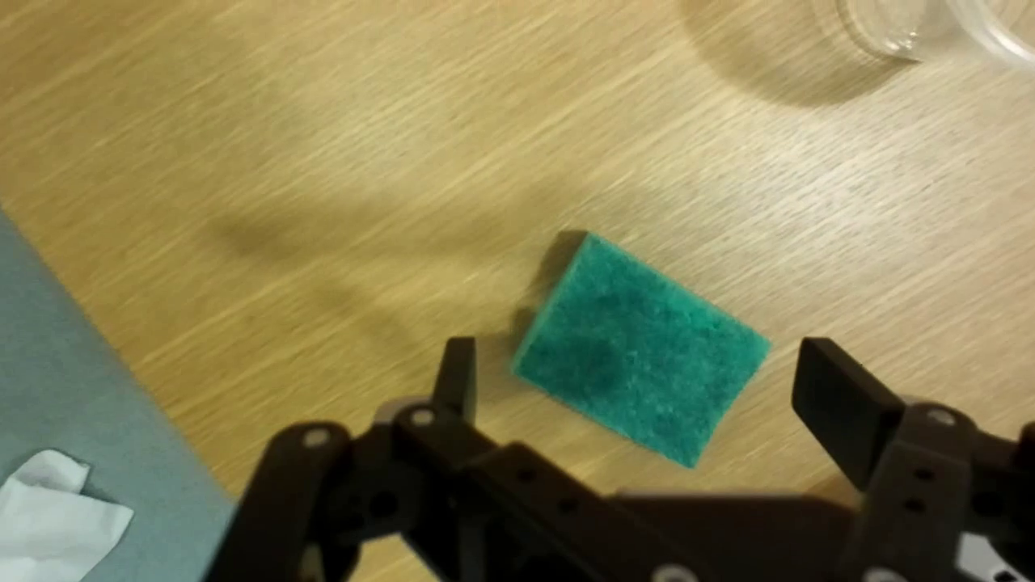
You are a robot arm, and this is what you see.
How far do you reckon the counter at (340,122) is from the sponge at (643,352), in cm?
14.4 centimeters
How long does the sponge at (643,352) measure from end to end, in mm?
88 millimeters
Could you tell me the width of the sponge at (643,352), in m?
0.062 meters
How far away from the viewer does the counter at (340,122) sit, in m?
0.222 meters
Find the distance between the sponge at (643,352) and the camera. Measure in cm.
22.7 centimeters
